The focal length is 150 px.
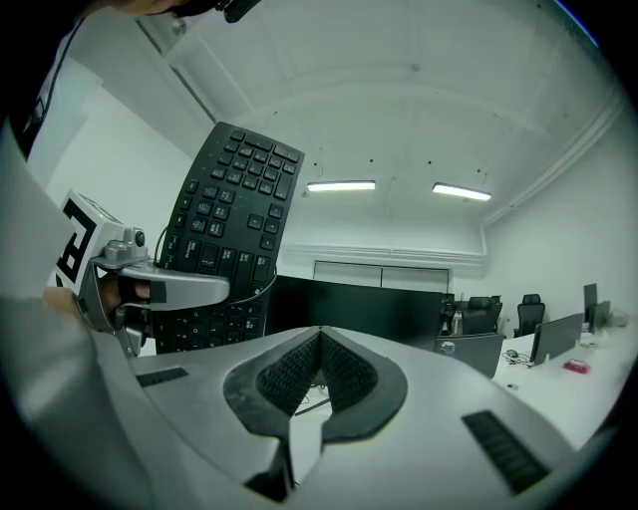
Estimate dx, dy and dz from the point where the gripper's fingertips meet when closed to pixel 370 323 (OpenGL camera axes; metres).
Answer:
(0.163, -0.175, -0.343)

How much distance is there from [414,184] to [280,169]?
353.4 centimetres

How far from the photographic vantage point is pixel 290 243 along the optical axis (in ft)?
12.907

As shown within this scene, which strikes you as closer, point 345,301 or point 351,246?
point 345,301

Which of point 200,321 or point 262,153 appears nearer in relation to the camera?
point 200,321

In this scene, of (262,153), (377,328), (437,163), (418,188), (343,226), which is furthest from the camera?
(343,226)

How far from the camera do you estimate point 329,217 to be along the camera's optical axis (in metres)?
3.938

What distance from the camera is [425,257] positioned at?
9.892 ft

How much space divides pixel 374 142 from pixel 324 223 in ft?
7.433

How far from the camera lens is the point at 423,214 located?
323.3 cm

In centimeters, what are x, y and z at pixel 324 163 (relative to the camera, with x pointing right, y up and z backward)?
(4.6, 177.9, -274.6)

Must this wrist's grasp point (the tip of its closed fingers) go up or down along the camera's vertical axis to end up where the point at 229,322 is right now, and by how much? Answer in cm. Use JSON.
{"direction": "down", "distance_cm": 2.3}

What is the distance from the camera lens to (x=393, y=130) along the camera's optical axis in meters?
1.828

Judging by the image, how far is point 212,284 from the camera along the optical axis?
0.117 meters

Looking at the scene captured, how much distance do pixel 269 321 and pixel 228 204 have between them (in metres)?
0.427

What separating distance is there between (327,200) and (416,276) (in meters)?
3.003

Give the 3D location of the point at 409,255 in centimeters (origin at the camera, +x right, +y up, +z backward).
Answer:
(194.4, -5.7, -309.3)

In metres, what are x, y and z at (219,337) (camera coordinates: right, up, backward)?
(-0.112, -0.093, -0.134)

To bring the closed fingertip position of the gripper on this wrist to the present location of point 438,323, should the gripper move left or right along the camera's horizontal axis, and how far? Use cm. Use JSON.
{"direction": "right", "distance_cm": 42.7}

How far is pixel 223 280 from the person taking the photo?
0.422 ft

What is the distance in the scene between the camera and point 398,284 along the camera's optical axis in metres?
3.551

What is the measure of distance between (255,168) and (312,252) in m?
3.644

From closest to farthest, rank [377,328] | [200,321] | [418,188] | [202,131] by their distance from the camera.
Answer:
[200,321] < [377,328] < [202,131] < [418,188]

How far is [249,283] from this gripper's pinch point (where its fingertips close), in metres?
0.090

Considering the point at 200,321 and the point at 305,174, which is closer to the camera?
the point at 200,321

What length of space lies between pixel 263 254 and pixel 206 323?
9.9cm

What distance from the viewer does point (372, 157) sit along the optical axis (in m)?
2.421
